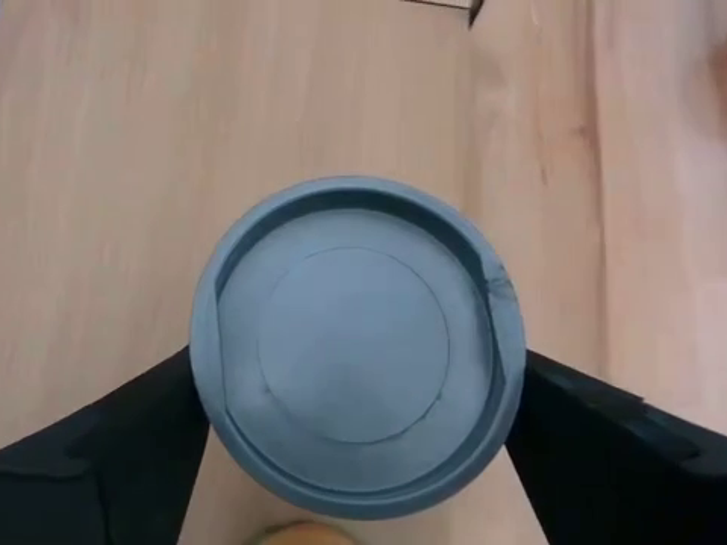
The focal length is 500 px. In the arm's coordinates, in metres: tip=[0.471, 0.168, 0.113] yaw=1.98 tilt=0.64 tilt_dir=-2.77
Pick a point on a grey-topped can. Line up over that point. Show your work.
Grey-topped can: at (356, 345)
Where the gripper would land: (358, 360)
Error right in the image ≈ -0.001 m
Error up in the image ≈ 0.002 m
Image right, in the arm's axes = (cos(yaw), sin(yaw)) = (cos(1.98), sin(1.98)) = (-0.398, 0.917)
Image up, in the arm's axes = (-sin(yaw), cos(yaw)) = (-0.917, -0.398)
Move = error right × image right + error up × image up = -0.001 × (-0.398, 0.917) + 0.002 × (-0.917, -0.398) = (-0.001, -0.002) m
Target = tip + move = (0.471, 0.168) + (-0.001, -0.002) = (0.470, 0.166) m
Length of the move = √((-0.001)² + (-0.002)²) = 0.002 m
Lined up before moving (within 0.02 m)? 0.002 < 0.02, so yes
